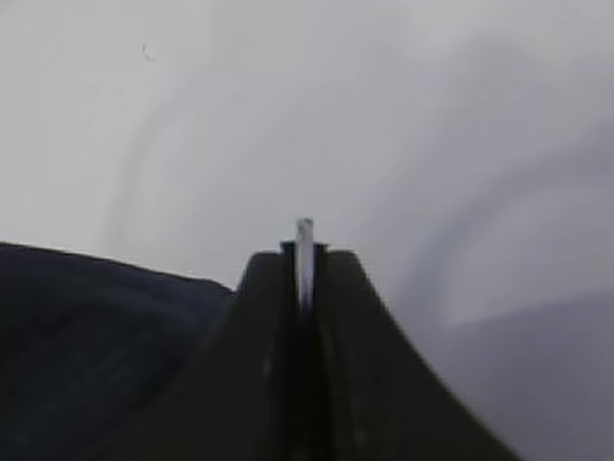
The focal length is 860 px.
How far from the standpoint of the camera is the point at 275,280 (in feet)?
0.346

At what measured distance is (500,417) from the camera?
0.903ft

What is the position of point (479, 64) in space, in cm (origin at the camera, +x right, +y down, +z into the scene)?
(6.8, -6.5, 33.3)

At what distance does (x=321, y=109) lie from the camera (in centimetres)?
36.2

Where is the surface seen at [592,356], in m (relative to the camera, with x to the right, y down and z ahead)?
(0.086, 0.038, 0.270)

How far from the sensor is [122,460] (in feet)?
0.242

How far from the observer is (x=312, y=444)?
109 mm

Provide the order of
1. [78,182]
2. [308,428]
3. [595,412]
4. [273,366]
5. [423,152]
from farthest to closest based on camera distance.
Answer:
[78,182] → [423,152] → [595,412] → [308,428] → [273,366]

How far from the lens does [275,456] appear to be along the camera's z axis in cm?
7.5

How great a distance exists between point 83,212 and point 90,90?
72 mm

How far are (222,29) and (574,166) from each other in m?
0.191

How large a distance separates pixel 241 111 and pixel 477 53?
10.9 cm

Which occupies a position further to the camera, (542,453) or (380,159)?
(380,159)

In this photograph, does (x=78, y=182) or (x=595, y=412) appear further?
(x=78, y=182)

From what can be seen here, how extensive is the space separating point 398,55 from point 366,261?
9.2 cm

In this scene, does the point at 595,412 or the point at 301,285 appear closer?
the point at 301,285

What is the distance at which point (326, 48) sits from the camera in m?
0.375

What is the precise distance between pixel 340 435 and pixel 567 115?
0.823 feet

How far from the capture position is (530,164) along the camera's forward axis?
305 millimetres

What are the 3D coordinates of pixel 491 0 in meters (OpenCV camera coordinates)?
(0.075, -0.093, 0.344)

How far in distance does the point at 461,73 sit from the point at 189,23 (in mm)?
156

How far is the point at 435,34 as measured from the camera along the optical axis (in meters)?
0.350

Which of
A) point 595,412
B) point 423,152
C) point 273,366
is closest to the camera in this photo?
point 273,366
